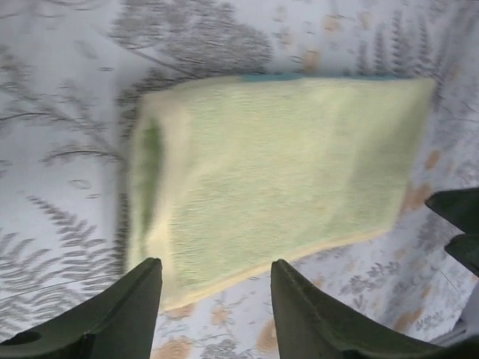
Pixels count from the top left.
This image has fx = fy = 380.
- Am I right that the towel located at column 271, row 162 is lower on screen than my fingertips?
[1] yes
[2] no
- 2
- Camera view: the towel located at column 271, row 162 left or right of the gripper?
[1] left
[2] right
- 2
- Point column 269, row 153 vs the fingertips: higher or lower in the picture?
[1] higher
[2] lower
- 1
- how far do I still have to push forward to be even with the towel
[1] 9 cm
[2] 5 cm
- 1
